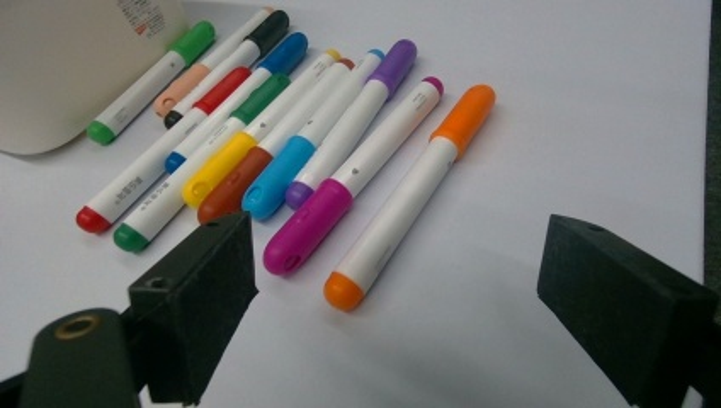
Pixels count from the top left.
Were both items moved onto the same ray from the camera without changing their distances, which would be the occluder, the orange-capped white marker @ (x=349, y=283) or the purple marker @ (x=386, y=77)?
The orange-capped white marker.
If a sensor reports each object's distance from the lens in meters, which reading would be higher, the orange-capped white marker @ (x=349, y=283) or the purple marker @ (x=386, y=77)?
The purple marker.
